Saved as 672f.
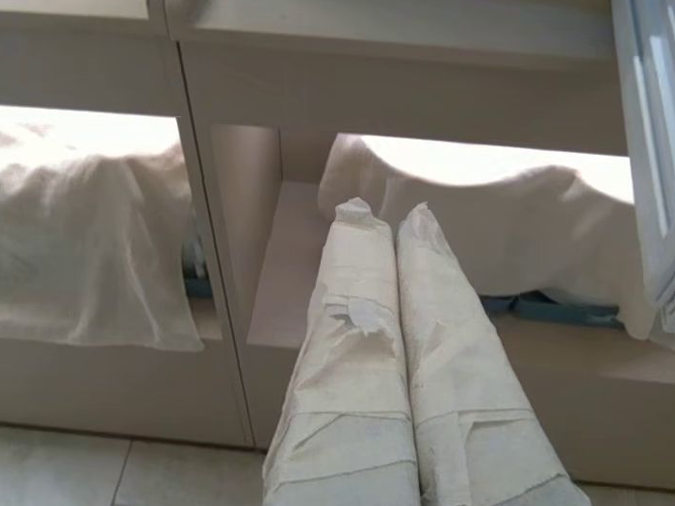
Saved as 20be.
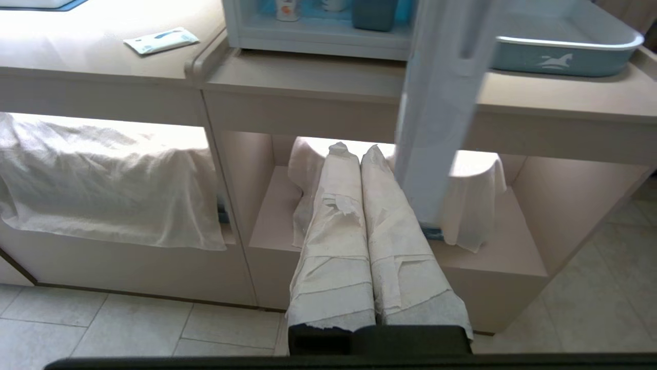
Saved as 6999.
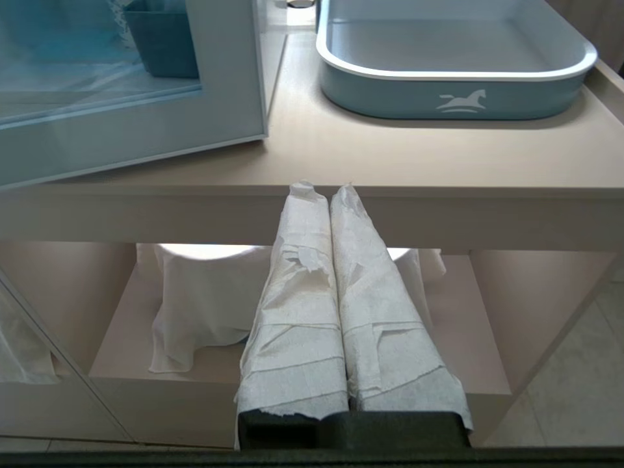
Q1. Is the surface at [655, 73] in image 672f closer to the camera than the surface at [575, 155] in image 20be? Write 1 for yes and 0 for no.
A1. 1

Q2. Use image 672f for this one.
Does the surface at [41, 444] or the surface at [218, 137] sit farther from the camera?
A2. surface at [41, 444]

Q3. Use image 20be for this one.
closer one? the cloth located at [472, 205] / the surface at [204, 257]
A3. cloth located at [472, 205]

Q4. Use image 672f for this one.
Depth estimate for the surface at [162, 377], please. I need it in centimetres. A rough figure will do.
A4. 99

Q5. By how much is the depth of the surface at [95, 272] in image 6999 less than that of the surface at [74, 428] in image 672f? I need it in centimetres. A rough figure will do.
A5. 36

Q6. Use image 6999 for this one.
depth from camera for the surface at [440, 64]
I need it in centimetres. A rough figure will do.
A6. 62

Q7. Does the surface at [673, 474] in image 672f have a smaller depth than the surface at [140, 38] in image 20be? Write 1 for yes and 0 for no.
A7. 0

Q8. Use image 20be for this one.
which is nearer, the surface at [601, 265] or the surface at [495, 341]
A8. surface at [495, 341]

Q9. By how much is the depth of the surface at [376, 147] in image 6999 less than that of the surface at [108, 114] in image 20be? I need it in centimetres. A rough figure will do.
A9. 15

